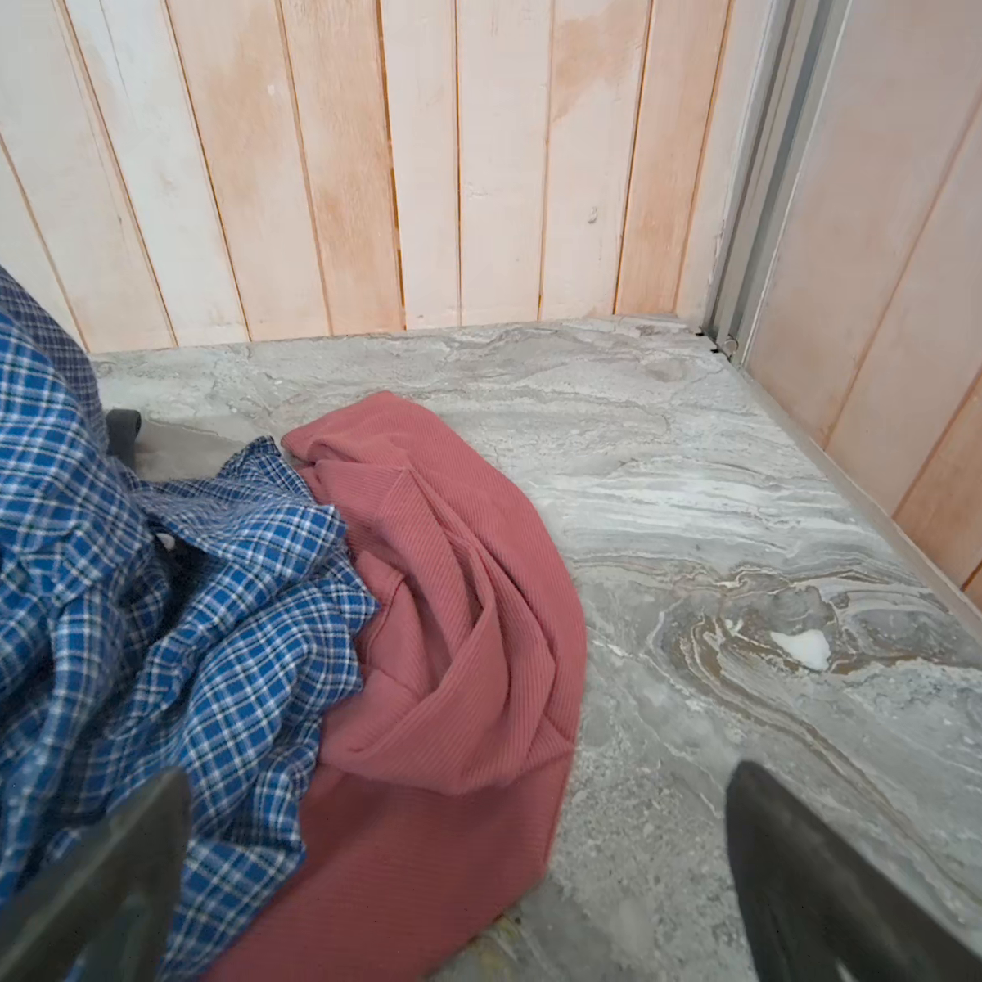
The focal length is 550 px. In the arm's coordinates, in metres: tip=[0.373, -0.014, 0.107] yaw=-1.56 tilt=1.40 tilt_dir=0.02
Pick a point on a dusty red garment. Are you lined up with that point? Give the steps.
Dusty red garment: at (430, 806)
Spot straight below the gripper: (469, 973)
Error right in the image ~ -0.010 m
Error up in the image ~ 0.032 m
Image right, in the arm's axes = (cos(yaw), sin(yaw)) = (cos(-1.56), sin(-1.56)) = (0.011, -1.000)
Image up, in the arm's axes = (-sin(yaw), cos(yaw)) = (1.000, 0.011)
Move = error right * image right + error up * image up = -0.010 * (0.011, -1.000) + 0.032 * (1.000, 0.011) = (0.032, 0.010) m
New position = tip + move = (0.373, -0.014) + (0.032, 0.010) = (0.405, -0.004) m
Length of the move = sqrt(0.032**2 + 0.010**2) = 0.034 m
Lined up (within 0.02 m)? 0.034 >= 0.02, so no
